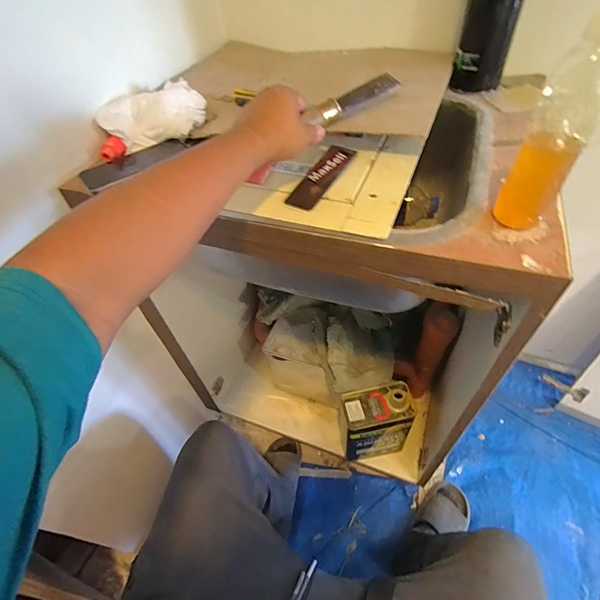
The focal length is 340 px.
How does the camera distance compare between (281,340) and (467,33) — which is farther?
(281,340)

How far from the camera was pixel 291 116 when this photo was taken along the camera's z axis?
15.79 inches

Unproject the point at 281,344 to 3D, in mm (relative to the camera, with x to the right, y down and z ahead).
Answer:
(-49, 119, 925)

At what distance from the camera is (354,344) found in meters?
0.847

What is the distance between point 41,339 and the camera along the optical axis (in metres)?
0.213

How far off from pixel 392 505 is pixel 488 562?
536 millimetres

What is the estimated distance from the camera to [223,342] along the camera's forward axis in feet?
3.471

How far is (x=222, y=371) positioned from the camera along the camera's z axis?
3.520 feet

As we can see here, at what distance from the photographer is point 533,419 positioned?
108.1 centimetres

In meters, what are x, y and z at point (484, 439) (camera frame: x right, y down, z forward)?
(0.566, 0.428, 1.056)

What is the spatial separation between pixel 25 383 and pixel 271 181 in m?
0.365

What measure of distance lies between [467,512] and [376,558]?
0.873ft

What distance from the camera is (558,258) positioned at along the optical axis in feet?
1.125

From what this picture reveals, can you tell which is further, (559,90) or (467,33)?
(467,33)

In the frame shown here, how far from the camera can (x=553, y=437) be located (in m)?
1.039

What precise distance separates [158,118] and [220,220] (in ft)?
0.963

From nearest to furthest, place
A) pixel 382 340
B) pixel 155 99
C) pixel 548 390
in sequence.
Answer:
1. pixel 155 99
2. pixel 382 340
3. pixel 548 390

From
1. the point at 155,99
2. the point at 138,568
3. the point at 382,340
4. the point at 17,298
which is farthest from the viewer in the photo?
the point at 382,340

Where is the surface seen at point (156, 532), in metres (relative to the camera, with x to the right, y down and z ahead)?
(-0.210, 0.340, 0.503)

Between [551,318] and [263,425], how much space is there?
3.067 ft

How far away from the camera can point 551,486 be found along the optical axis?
95.5 cm

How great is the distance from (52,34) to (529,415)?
140.3 centimetres

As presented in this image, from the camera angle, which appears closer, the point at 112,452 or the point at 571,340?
the point at 112,452
